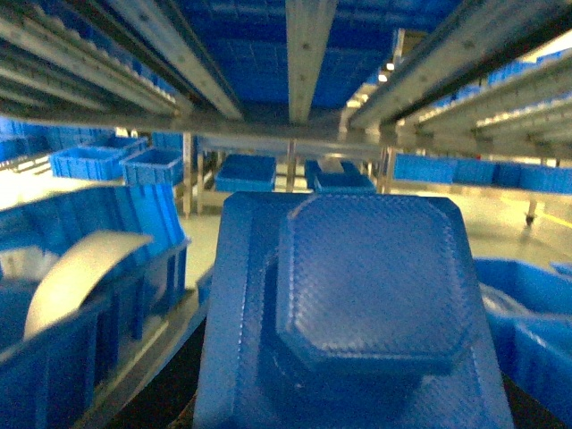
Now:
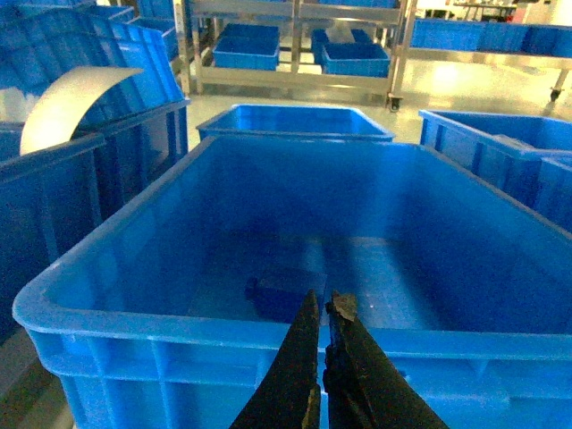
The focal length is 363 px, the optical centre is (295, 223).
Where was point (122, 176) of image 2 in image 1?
[120, 328]
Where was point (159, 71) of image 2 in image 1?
[166, 219]
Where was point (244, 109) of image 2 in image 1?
hidden
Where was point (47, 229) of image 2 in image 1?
[40, 405]
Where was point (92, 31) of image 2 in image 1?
[113, 200]
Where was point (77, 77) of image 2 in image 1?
[92, 244]
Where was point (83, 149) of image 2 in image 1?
[89, 317]
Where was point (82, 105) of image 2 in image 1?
[93, 275]
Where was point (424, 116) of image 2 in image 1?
hidden
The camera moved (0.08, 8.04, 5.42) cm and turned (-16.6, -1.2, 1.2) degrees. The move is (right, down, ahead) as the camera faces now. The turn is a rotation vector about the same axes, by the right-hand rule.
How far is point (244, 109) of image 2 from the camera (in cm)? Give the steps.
Same point in image 1: hidden, so can't triangulate
Depth ~ 95.3 cm
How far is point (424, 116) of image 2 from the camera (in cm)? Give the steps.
Same point in image 1: hidden, so can't triangulate
Depth ~ 91.6 cm
